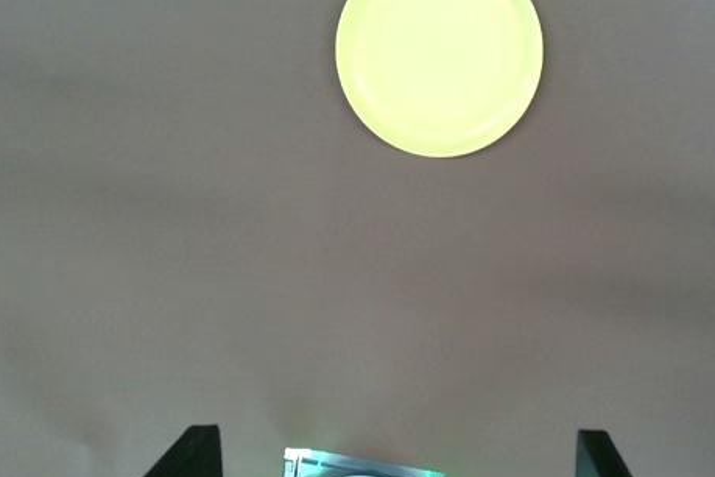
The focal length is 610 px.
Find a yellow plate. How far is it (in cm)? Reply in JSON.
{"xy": [438, 28], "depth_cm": 54.2}
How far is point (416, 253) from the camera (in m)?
0.620
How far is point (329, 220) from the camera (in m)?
0.611
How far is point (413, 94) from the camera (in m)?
0.562
